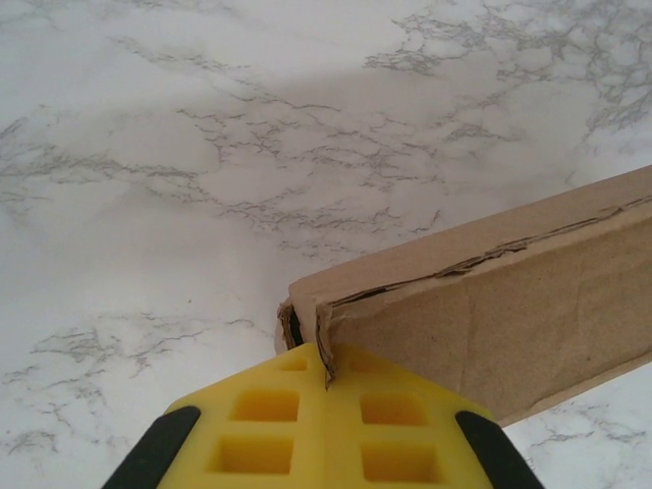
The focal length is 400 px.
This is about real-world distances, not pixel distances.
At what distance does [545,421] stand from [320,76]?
0.988 feet

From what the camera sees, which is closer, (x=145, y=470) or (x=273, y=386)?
(x=145, y=470)

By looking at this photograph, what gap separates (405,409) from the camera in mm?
70

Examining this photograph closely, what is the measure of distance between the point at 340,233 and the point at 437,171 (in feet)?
0.31

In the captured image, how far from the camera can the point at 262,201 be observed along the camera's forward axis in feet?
0.93

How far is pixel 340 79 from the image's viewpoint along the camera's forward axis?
1.054ft

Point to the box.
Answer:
(489,317)

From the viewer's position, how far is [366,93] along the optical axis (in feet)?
1.05

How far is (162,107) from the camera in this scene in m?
0.29

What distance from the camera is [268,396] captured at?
7.1cm

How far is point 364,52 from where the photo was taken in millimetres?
332

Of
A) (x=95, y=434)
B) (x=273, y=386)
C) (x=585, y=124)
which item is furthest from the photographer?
(x=585, y=124)

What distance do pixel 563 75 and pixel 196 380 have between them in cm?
39.1

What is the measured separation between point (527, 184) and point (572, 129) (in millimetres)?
74

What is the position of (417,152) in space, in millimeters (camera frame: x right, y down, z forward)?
(72, -71, 312)

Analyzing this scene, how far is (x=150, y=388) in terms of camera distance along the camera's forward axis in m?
0.24

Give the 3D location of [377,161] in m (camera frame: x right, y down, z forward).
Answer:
(0.040, -0.062, 0.305)

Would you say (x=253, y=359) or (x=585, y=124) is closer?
(x=253, y=359)
